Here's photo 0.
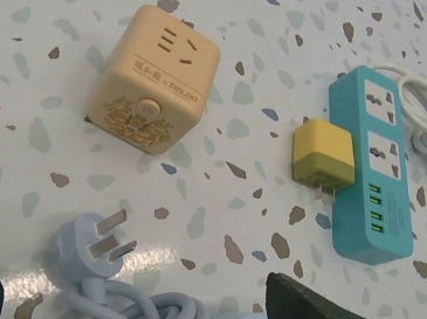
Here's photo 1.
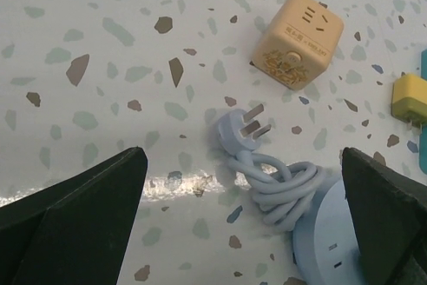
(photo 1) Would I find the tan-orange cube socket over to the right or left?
Right.
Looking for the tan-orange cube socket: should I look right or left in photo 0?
Left.
